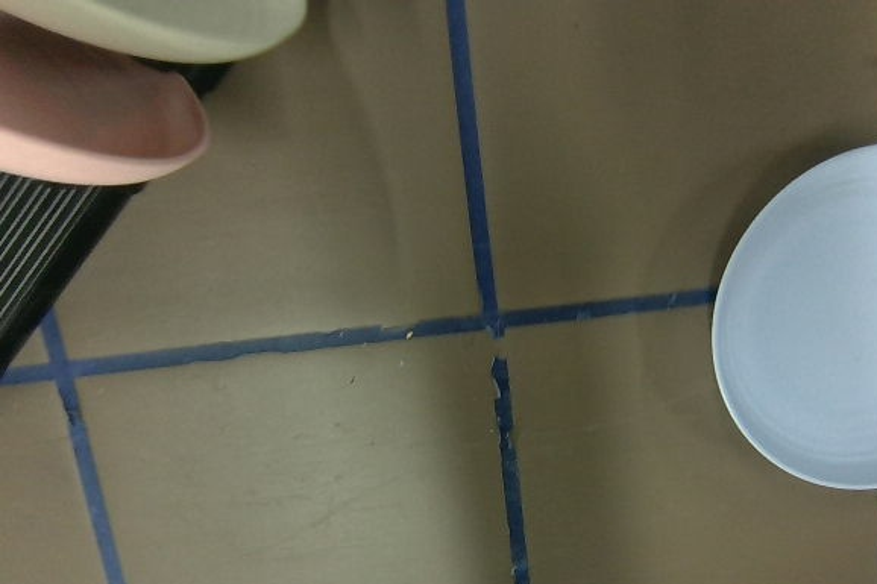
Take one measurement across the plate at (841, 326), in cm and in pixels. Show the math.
Real size: about 19.5 cm
Opposite edges: (841, 155), (841, 487)
Apparent size = 487 - 155 = 332 px
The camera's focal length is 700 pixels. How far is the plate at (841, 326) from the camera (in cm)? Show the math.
Distance = focal length * real size / apparent size = 700 * 19.5 / 332 = 41.1 cm
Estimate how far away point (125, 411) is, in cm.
39.9
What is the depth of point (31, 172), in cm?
23.1
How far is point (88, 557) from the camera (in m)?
0.417
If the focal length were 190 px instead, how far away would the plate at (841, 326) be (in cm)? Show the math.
Distance = focal length * real size / apparent size = 190 * 19.5 / 332 = 11.2 cm
